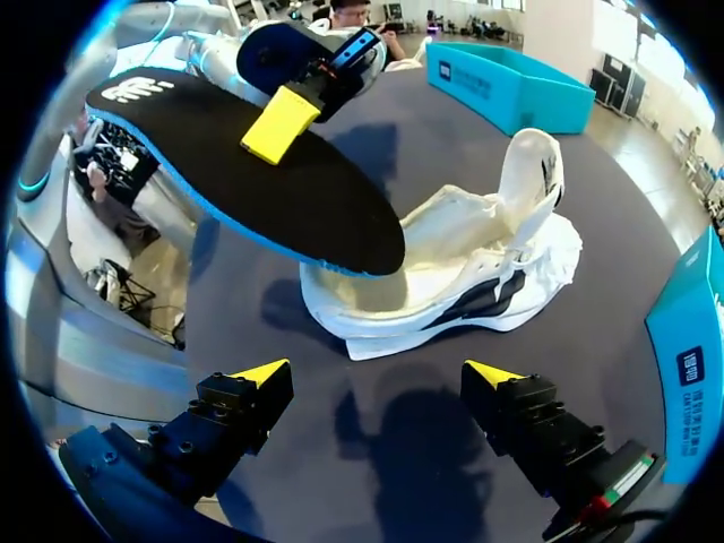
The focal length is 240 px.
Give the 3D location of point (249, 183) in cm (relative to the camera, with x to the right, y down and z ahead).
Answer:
(-5.5, -4.0, 8.5)

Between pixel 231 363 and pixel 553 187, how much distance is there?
34.5 cm

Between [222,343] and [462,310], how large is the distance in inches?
11.15

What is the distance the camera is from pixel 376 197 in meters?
0.134

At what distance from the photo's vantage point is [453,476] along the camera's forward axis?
159 millimetres

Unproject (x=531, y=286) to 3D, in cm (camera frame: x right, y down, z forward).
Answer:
(13.6, 0.8, 18.0)

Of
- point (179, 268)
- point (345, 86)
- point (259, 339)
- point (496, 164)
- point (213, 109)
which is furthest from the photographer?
point (179, 268)

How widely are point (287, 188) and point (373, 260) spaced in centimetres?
5.6

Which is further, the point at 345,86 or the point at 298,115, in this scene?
the point at 345,86

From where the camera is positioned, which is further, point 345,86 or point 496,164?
point 496,164

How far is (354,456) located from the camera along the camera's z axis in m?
0.181

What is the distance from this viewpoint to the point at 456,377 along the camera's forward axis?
0.204m

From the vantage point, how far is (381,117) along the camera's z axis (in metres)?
0.432

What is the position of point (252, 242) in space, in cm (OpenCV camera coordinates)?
(-18.6, -5.3, 31.8)

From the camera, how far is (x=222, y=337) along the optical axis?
256 mm

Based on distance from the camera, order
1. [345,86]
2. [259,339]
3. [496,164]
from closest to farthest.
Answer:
[345,86] → [259,339] → [496,164]

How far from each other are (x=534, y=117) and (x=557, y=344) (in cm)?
42.4

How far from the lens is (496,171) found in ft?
1.030

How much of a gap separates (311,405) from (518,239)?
0.232 metres

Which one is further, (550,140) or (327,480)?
(327,480)

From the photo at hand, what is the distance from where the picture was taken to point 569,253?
17.2 cm

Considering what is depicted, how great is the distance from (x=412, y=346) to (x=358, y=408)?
8.1cm

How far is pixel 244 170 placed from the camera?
0.085 m
